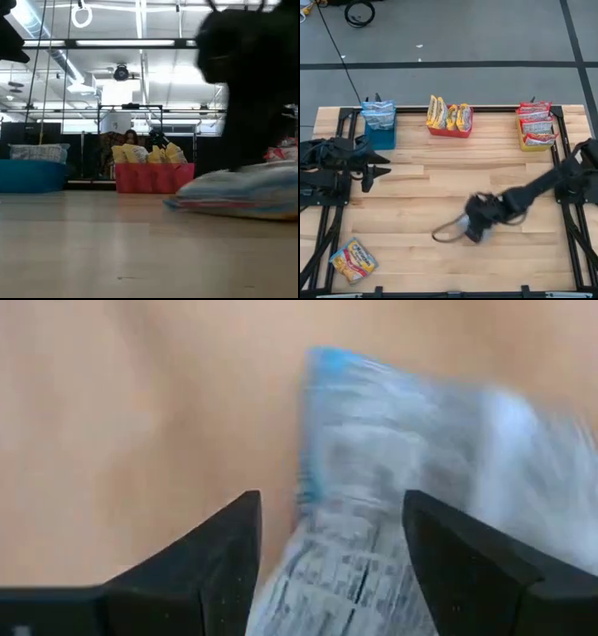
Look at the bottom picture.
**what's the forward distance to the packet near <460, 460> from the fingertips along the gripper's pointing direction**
30 millimetres

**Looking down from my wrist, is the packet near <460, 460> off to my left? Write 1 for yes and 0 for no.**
0

